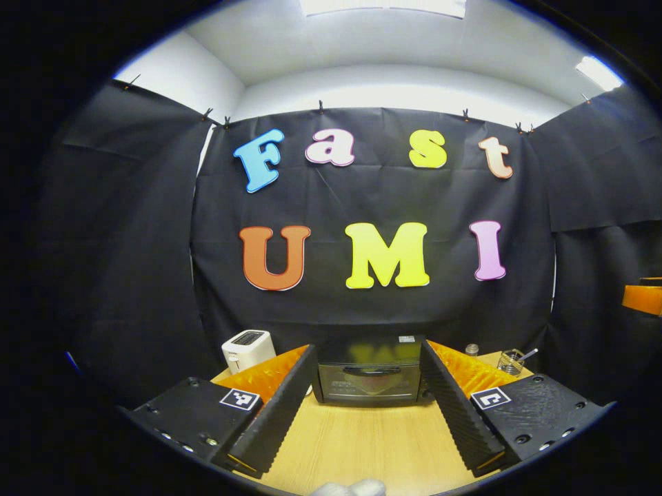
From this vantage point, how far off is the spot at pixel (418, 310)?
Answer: 777 mm.
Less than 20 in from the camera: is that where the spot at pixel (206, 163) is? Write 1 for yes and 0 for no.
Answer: 0
